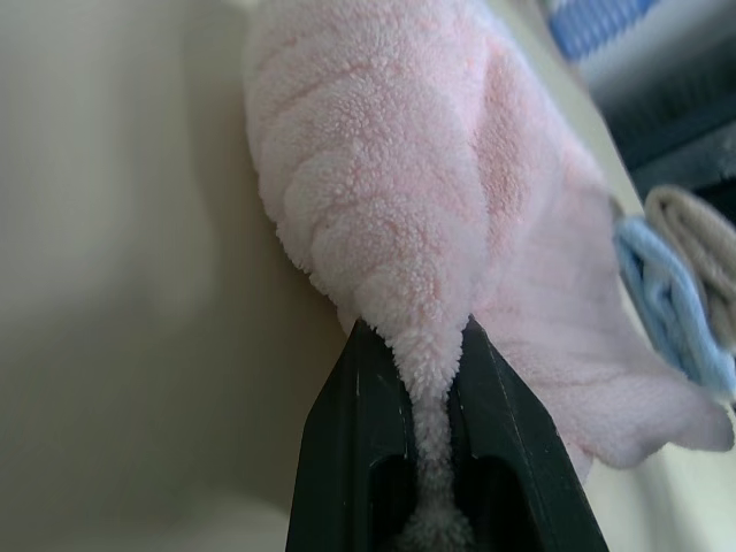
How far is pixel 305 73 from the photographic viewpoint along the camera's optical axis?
84 millimetres

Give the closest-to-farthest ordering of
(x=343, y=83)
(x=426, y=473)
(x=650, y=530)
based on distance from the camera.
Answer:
1. (x=426, y=473)
2. (x=343, y=83)
3. (x=650, y=530)

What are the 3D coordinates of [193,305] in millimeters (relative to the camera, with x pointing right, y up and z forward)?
(-34, -5, 89)

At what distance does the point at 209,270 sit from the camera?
94mm

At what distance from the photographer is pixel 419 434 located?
6.4cm

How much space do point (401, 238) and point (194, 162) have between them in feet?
0.192

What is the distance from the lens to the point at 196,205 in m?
0.098

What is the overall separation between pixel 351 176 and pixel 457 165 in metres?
0.021

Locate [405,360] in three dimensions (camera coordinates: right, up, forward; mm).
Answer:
(5, -12, 66)

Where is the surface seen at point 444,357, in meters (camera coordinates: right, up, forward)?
(0.011, -0.012, 0.066)

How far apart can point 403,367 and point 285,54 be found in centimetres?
6.3

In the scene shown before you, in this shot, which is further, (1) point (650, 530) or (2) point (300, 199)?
(1) point (650, 530)

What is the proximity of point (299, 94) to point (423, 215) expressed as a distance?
0.034 m

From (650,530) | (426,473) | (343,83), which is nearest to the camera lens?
(426,473)

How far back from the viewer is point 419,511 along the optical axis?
63 millimetres

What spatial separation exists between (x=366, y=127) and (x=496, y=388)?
0.160 feet

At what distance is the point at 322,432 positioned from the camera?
0.063 meters

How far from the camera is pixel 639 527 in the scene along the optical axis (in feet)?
0.624

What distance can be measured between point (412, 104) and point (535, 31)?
52.9 cm

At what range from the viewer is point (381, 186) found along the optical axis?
0.075 m

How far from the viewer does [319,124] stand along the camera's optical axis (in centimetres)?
8.1

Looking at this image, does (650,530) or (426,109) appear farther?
(650,530)
